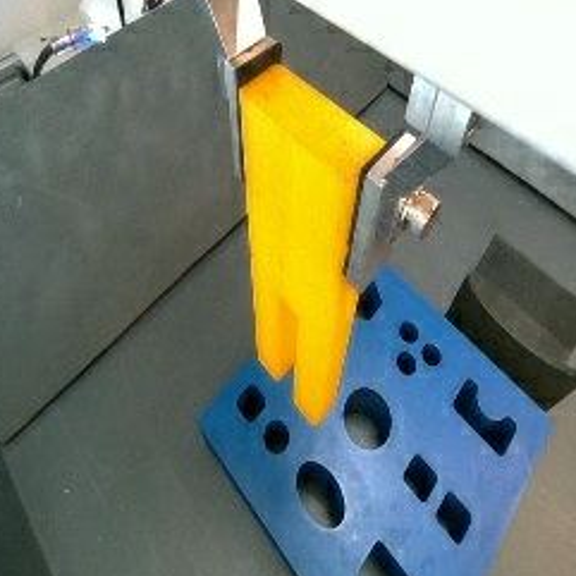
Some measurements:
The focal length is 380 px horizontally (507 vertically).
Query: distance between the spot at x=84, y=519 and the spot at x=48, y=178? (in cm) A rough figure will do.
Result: 25
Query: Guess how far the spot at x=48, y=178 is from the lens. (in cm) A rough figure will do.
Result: 36
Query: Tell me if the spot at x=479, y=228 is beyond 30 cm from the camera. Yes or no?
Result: yes
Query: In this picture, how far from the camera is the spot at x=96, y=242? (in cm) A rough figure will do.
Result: 39
